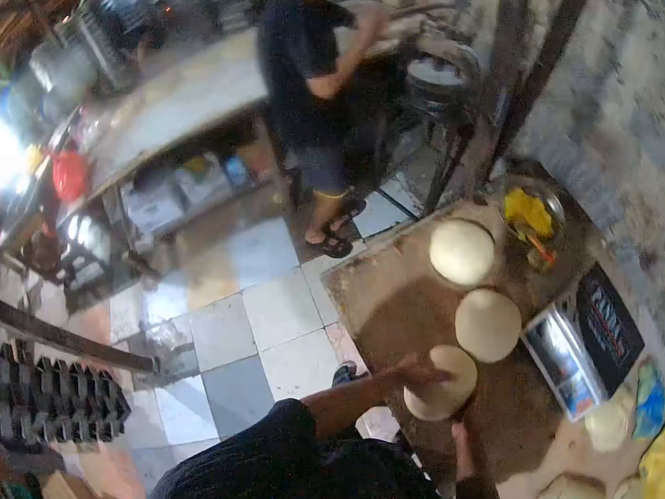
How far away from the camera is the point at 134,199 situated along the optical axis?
4.625ft

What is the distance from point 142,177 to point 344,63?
4.367 ft

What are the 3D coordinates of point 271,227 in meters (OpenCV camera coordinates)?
(-0.374, -0.131, 1.748)

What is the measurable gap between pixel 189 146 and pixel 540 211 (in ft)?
5.226

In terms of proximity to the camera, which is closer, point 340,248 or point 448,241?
point 448,241

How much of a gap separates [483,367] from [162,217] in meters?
1.769

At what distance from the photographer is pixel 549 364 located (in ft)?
1.703

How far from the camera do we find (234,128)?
4.632 ft

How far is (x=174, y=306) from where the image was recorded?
1.635m

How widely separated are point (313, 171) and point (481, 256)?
3.856 feet

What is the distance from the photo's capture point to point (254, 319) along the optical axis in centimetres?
155.3

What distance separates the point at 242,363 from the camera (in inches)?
57.58

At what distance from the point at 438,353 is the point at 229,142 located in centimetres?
145.1

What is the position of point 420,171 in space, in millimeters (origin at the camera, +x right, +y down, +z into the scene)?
(548, -485, 1718)

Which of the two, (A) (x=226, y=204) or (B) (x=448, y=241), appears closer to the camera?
(B) (x=448, y=241)

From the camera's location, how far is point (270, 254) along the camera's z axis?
168.5 centimetres

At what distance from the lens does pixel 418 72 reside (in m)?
1.163

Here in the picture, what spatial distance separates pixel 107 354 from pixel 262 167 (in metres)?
1.687

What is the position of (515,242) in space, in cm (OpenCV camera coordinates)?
(50.9, -2.1, 69.4)

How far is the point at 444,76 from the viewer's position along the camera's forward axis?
1065 millimetres
